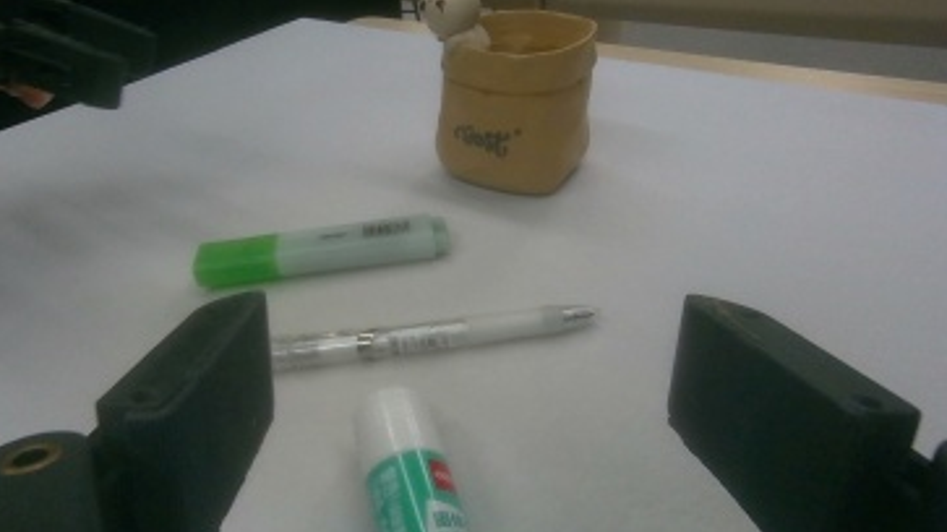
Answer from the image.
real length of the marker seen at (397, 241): 121 millimeters
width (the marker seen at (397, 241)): 20 millimeters
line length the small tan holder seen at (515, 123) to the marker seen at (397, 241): 86 millimeters
